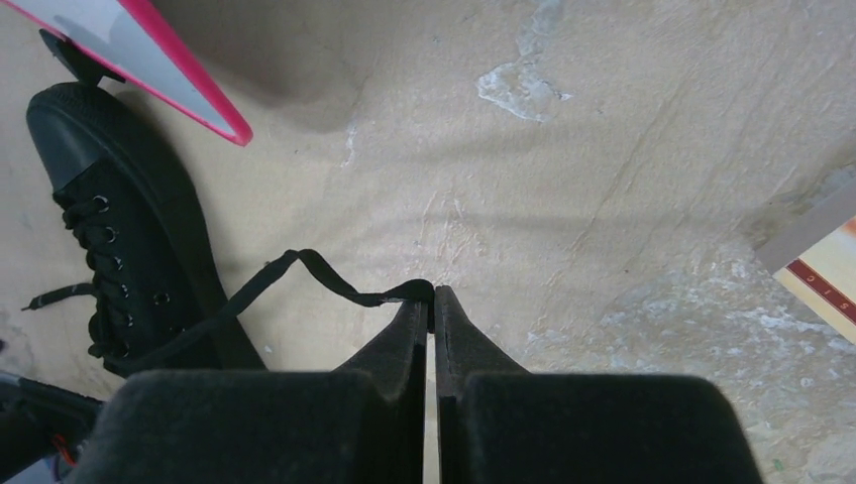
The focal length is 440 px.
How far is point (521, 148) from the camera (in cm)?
18.1
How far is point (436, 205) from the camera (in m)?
0.20
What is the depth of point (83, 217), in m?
0.25
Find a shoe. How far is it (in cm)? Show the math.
Location: (120, 180)
Opposite edges: (64, 83), (141, 357)
Apparent span = sqrt((141 - 64)**2 + (357 - 83)**2) = 285 px
Actual span ~ 15.6 cm
Depth = focal length * actual span / apparent span = 440 * 15.6 / 285 = 24.1 cm
